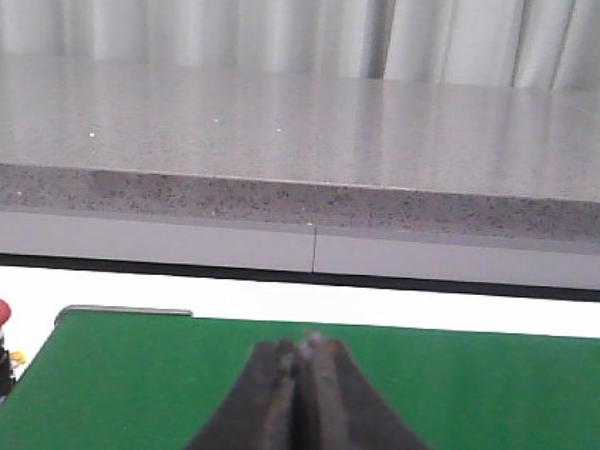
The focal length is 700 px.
<question>Tell me how far into the scene pixel (381, 305) sits, measured from the camera. Round it.</question>
<answer>0.59 meters</answer>
<question>So which is further, pixel (52, 40) or pixel (76, 314)?</question>
<answer>pixel (52, 40)</answer>
<question>What depth would a depth sensor at the camera report for pixel (406, 247)? Round it.</question>
<answer>0.62 meters</answer>
<question>How far apart, point to point, are pixel (579, 435) and pixel (496, 73)? Round it.</question>
<answer>0.83 meters</answer>
<question>Could you check if pixel (496, 73) is closer to the camera than 0.45 meters?</question>
<answer>no</answer>
<question>Which one is less deep in the scene, pixel (471, 6) or pixel (579, 435)?</question>
<answer>pixel (579, 435)</answer>
<question>How much distance lies between pixel (52, 40) and pixel (381, 305), point to point? Round it.</question>
<answer>0.69 meters</answer>
<question>Distance, pixel (471, 6) to pixel (76, 314)? Round it.</question>
<answer>0.81 meters</answer>
